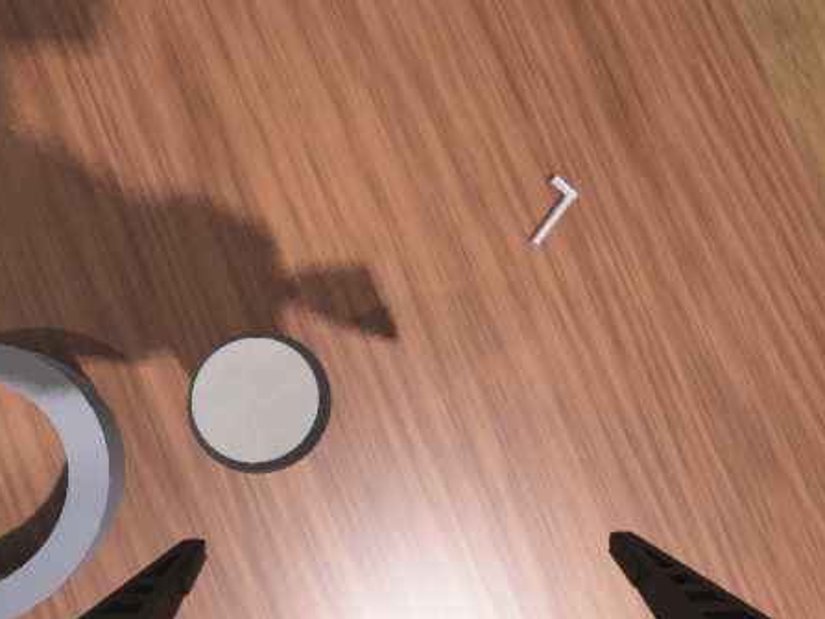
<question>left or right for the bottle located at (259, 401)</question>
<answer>left</answer>
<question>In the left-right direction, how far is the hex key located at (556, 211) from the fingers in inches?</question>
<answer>right by 3.1 inches</answer>
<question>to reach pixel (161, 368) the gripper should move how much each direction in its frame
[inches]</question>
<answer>left by 3.9 inches, up by 0.7 inches and forward by 4.4 inches</answer>
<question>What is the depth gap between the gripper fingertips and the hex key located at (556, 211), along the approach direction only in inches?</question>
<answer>approx. 6.3 inches</answer>
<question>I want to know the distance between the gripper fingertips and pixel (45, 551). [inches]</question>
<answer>approx. 5.8 inches</answer>
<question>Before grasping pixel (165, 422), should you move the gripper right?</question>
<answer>no</answer>
